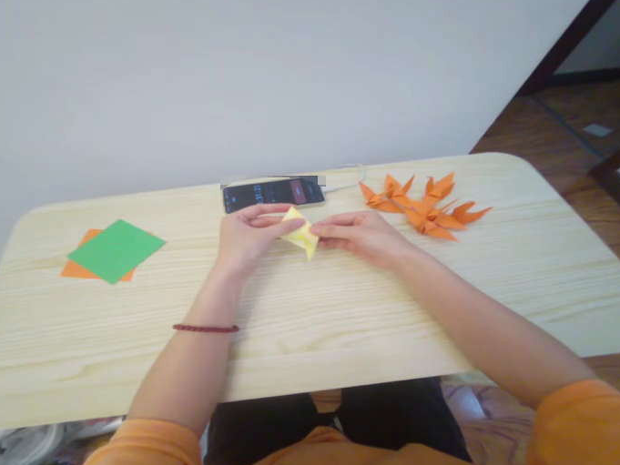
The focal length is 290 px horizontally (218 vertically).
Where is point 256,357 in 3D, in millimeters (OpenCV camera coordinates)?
(-58, 180, 287)

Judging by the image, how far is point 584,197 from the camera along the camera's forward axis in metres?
1.468

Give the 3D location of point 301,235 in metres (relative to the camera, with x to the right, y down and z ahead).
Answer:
(-0.011, 0.006, 0.339)

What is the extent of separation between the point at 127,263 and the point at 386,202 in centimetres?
37.1

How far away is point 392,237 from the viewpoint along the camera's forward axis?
31.0 cm

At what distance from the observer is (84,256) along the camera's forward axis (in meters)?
0.371

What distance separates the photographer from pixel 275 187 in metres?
0.451

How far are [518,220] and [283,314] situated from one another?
1.167ft

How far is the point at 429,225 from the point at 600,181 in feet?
5.310

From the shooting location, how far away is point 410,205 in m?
0.419

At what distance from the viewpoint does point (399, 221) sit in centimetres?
41.5

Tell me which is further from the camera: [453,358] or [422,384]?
[422,384]

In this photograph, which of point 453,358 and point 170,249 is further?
point 170,249

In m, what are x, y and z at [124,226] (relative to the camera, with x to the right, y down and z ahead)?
(-0.265, -0.011, 0.403)

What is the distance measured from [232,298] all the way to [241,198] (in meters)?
0.222

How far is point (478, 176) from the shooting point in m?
0.486

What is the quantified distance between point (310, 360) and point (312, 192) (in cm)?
30.2

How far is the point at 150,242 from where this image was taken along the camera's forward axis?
389 millimetres

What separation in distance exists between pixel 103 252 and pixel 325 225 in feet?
1.001

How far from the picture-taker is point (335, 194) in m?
0.449
